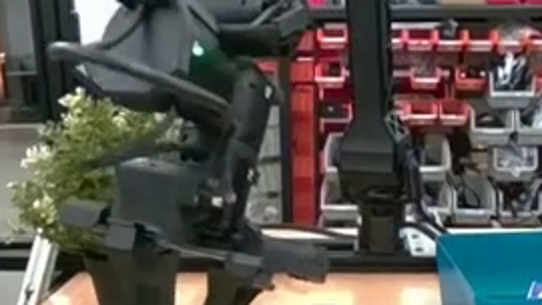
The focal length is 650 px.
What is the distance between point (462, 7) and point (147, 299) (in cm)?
208.7

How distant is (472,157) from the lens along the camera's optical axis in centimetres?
252.6

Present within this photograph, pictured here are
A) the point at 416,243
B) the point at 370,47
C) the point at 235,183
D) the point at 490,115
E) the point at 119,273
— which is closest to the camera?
the point at 235,183

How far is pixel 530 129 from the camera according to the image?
92.89 inches

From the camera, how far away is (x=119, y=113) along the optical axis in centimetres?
58.6

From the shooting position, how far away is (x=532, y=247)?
654 millimetres

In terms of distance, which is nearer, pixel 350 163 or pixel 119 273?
pixel 119 273

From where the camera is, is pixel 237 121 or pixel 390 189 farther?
pixel 390 189

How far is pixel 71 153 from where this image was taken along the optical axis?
569mm

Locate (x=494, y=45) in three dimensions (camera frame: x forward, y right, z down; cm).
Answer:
(236.6, 82.1, -39.1)

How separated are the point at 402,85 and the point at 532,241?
1910mm

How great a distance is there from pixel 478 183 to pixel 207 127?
228.5cm

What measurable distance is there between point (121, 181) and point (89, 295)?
1.267 ft

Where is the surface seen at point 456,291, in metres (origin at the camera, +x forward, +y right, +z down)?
(0.556, 0.165, 0.123)

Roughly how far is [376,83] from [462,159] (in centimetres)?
197.6

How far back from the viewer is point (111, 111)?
0.587m

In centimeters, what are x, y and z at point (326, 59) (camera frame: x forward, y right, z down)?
(284.1, 24.3, -39.4)

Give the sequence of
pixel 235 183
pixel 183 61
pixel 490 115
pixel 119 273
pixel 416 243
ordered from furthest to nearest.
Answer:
pixel 490 115, pixel 416 243, pixel 119 273, pixel 235 183, pixel 183 61

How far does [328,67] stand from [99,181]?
2.347 meters

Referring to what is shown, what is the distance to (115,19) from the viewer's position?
0.413 metres

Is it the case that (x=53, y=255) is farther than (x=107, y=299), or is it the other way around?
(x=53, y=255)

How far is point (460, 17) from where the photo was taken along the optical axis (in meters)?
2.439

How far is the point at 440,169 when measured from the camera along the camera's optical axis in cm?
249.6
